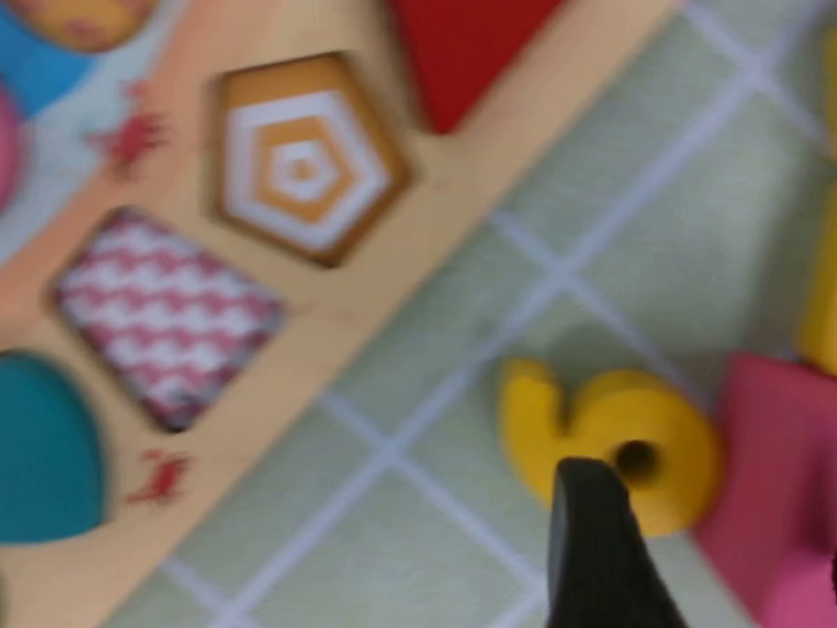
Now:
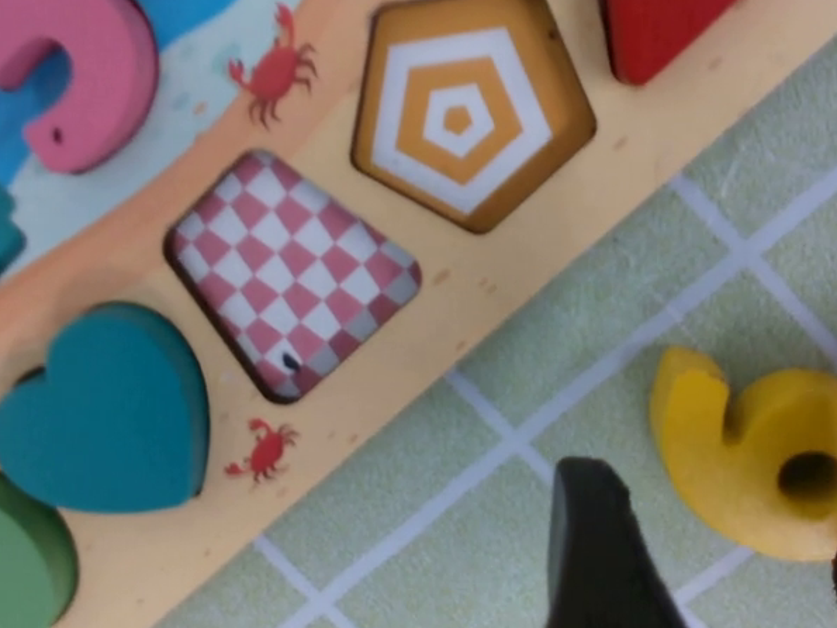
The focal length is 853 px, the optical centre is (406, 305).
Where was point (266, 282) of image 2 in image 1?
[147, 323]
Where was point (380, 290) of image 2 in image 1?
[254, 324]
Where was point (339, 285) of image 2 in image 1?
[216, 322]
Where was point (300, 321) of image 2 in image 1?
[183, 357]
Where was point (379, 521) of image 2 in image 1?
[272, 534]
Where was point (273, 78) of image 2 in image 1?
[128, 143]
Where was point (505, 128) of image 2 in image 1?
[342, 176]
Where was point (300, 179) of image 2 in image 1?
[168, 229]
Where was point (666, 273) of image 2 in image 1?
[500, 292]
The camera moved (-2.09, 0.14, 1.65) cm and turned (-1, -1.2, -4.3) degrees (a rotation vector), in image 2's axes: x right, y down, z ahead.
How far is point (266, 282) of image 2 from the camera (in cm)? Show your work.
In image 1: (147, 323)
Lens distortion: small
With the camera's turn undone = (147, 323) rotated by (1, 1.2, 4.3) degrees = (166, 289)
Disparity in x = 166 - 266 = -100 px
Pixels from centre = 166 - 406 = -240 px
Depth = (focal length · move right - pixels from centre · move ahead) / disparity = (853 · (-2.09) - (-240) · 1.65) / (-100) = (-1782.77 - (-396)) / (-100) = -1386.77 / (-100) = 13.9 cm
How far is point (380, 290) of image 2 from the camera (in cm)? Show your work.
In image 1: (254, 324)
Lens distortion: small
With the camera's turn undone = (254, 324) rotated by (1, 1.2, 4.3) degrees = (272, 298)
Disparity in x = 272 - 380 = -108 px
Pixels from centre = 272 - 406 = -134 px
Depth = (focal length · move right - pixels from centre · move ahead) / disparity = (853 · (-2.09) - (-134) · 1.65) / (-108) = (-1782.77 - (-221.1)) / (-108) = -1561.67 / (-108) = 14.5 cm
